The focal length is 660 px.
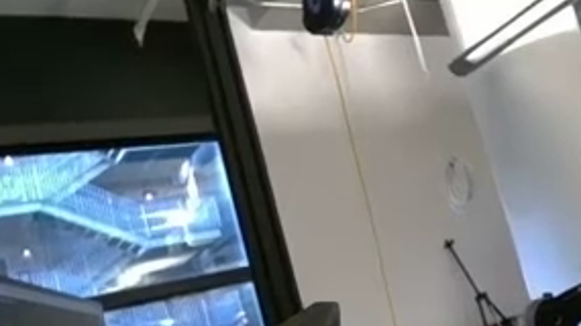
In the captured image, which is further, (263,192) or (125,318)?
(125,318)

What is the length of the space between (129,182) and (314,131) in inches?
38.96

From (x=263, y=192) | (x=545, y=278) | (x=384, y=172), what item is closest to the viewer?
(x=263, y=192)

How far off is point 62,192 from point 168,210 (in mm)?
502

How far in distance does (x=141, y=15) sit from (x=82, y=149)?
76.4 cm

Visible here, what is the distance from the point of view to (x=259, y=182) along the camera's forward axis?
0.715m

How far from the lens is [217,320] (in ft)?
11.376

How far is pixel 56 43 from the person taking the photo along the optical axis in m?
3.538

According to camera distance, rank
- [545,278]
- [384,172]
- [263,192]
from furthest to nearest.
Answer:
[384,172] → [545,278] → [263,192]

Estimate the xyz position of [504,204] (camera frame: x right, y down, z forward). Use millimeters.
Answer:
(1160, 223, 3443)

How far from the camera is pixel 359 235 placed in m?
3.517

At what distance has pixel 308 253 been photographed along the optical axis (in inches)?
135.81

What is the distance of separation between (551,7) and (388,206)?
1335mm

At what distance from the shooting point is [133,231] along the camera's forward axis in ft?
11.514

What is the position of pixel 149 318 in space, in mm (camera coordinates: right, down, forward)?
(-682, 781, 3396)

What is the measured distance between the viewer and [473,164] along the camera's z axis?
3.775m

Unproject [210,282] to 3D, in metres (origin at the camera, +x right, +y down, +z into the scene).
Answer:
(-0.398, 0.624, 3.517)

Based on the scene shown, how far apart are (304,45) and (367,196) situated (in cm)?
92.0

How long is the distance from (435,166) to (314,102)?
766 millimetres

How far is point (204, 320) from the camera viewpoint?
345.5 cm

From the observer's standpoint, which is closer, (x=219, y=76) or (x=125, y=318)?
(x=219, y=76)

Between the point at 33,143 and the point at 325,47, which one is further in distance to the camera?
the point at 325,47

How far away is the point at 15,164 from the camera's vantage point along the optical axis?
3443 millimetres
